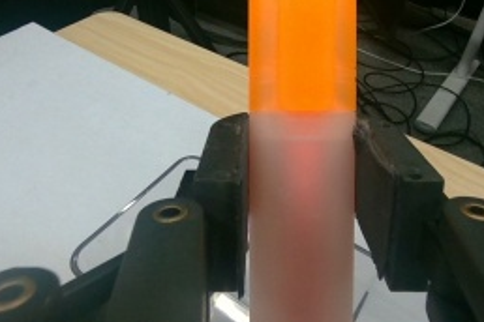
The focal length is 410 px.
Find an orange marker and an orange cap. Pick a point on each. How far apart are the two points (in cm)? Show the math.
Orange marker: at (302, 36), depth ≈ 8.3 cm
Orange cap: at (302, 0), depth ≈ 8.2 cm
Offset across the image ≈ 0.7 cm
Depth offset = 8.3 − 8.2 = 0.1 cm
Total distance = √(offset across the image² + depth offset²) = √(0.7² + 0.1²) = 0.7 cm
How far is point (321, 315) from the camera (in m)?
0.087
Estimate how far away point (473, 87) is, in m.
1.392
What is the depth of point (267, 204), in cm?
8.7
